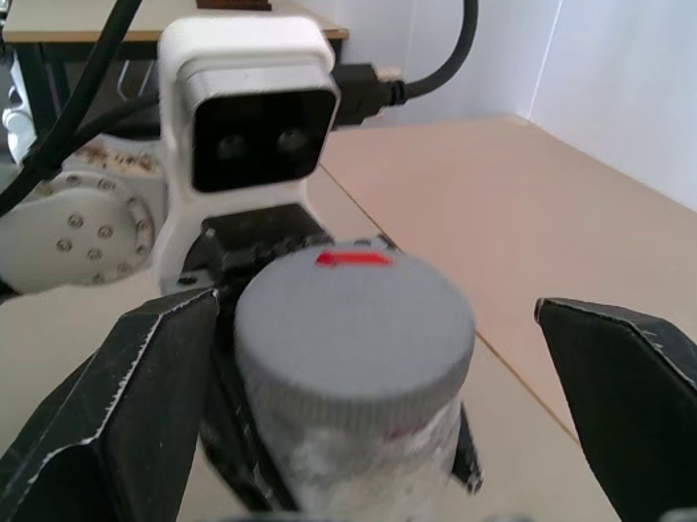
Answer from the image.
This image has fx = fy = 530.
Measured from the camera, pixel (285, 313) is eleven centimetres away.
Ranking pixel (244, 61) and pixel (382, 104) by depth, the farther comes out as pixel (382, 104).
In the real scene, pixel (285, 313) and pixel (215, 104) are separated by six centimetres, point to point.
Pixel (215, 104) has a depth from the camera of thirteen centimetres.
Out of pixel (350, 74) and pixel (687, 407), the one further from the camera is pixel (350, 74).
